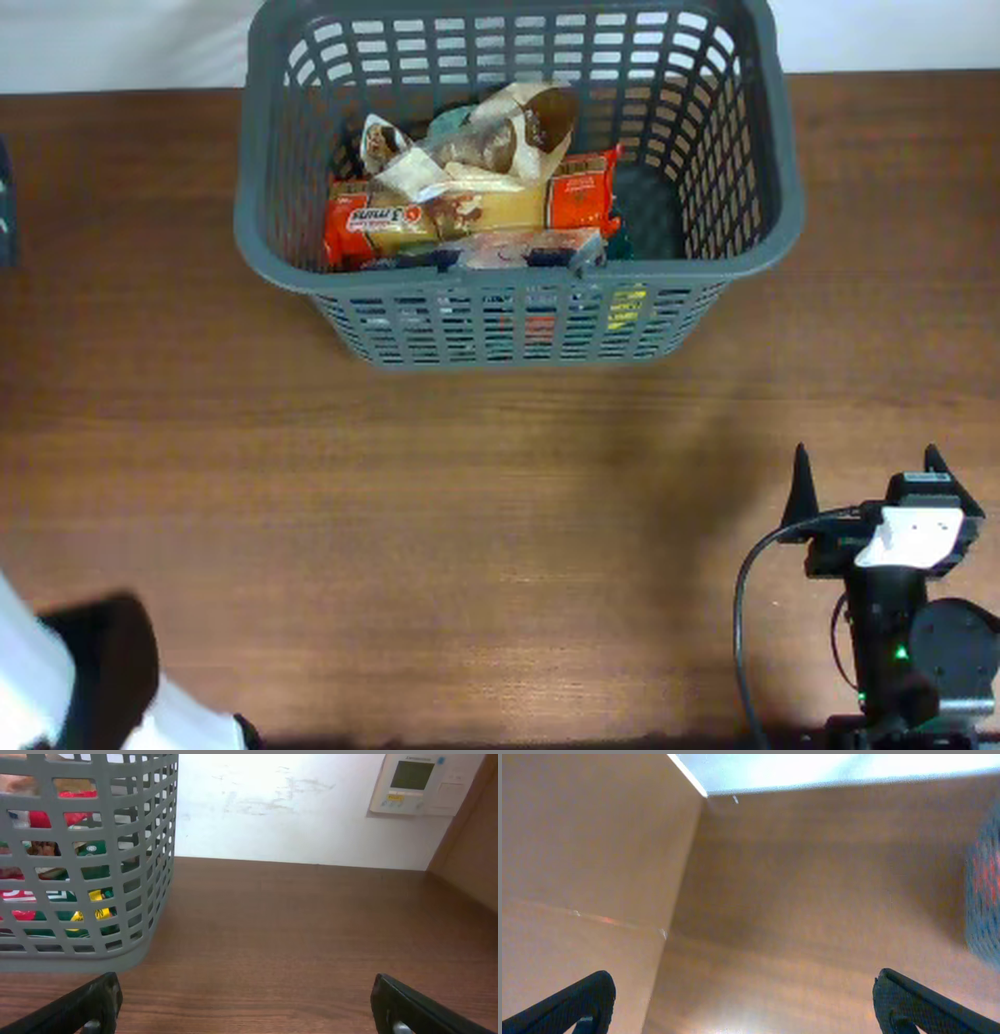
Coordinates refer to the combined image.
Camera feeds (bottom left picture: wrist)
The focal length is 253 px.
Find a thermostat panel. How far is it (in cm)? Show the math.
Position in the image: (412, 783)
Endpoints: (376, 784), (471, 784)
Size in pixels = 471 - 376 = 95 px
True size: about 21.5 cm
Depth = focal length * true size / size in pixels = 253 * 21.5 / 95 = 57.3 cm
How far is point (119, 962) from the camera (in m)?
0.293
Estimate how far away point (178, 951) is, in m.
0.342
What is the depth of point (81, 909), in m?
0.228
